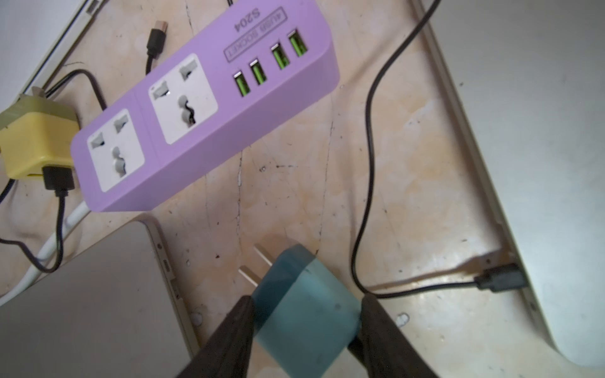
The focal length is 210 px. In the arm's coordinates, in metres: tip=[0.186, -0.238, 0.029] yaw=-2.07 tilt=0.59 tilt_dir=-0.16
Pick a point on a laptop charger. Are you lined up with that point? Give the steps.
Laptop charger: at (294, 285)
Spot straight below the gripper: (304, 307)
Error right in the image ≈ -0.003 m
Error up in the image ≈ 0.011 m
Image right, in the arm's axes = (cos(yaw), sin(yaw)) = (cos(-2.07), sin(-2.07)) = (-0.479, -0.878)
Image up, in the arm's axes = (-sin(yaw), cos(yaw)) = (0.878, -0.479)
Move = error right · image right + error up · image up = -0.003 · (-0.479, -0.878) + 0.011 · (0.878, -0.479) = (0.011, -0.003) m
New position = tip + move = (0.186, -0.238) + (0.011, -0.003) = (0.197, -0.241) m
Length of the move = √(0.011² + (-0.003)²) = 0.011 m
Lined up (within 0.02 m)? 0.011 < 0.02, so yes
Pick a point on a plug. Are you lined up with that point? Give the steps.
Plug: at (501, 277)
Spot straight below the gripper: (304, 307)
Error right in the image ≈ 0.083 m
Error up in the image ≈ 0.015 m
Image right, in the arm's axes = (cos(yaw), sin(yaw)) = (cos(-2.07), sin(-2.07)) = (-0.479, -0.878)
Image up, in the arm's axes = (-sin(yaw), cos(yaw)) = (0.878, -0.479)
Move = error right · image right + error up · image up = 0.083 · (-0.479, -0.878) + 0.015 · (0.878, -0.479) = (-0.027, -0.080) m
New position = tip + move = (0.186, -0.238) + (-0.027, -0.080) = (0.159, -0.318) m
Length of the move = √((-0.027)² + (-0.080)²) = 0.084 m
Lined up (within 0.02 m)? 0.084 ≥ 0.02, so no
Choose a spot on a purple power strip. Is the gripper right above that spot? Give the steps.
Purple power strip: at (203, 107)
Spot straight below the gripper: (304, 307)
Error right in the image ≈ -0.049 m
Error up in the image ≈ 0.088 m
Image right, in the arm's axes = (cos(yaw), sin(yaw)) = (cos(-2.07), sin(-2.07)) = (-0.479, -0.878)
Image up, in the arm's axes = (-sin(yaw), cos(yaw)) = (0.878, -0.479)
Move = error right · image right + error up · image up = -0.049 · (-0.479, -0.878) + 0.088 · (0.878, -0.479) = (0.101, 0.001) m
New position = tip + move = (0.186, -0.238) + (0.101, 0.001) = (0.287, -0.237) m
Length of the move = √(0.101² + 0.001²) = 0.101 m
Lined up (within 0.02 m)? 0.101 ≥ 0.02, so no
